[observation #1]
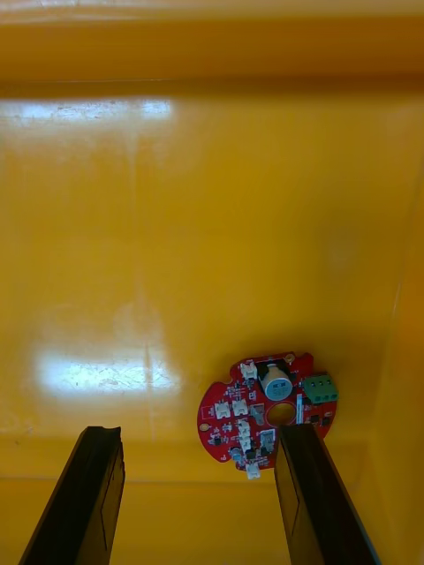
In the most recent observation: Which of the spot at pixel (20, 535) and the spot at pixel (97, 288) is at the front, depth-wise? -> spot at pixel (97, 288)
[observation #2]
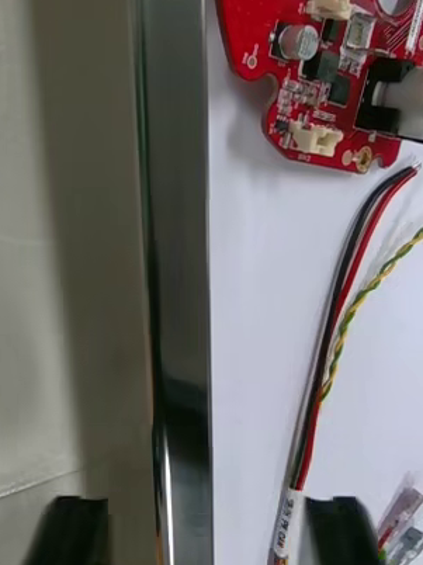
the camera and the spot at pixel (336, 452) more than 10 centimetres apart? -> yes
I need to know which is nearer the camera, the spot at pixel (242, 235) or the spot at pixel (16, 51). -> spot at pixel (16, 51)
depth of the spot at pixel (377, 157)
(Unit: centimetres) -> 14.6
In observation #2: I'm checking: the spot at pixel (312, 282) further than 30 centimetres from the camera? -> no
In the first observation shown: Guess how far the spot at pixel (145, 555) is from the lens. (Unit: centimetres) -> 21.7
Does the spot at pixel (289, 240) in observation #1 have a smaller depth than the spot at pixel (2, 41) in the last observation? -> no
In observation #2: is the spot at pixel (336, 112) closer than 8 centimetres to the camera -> no
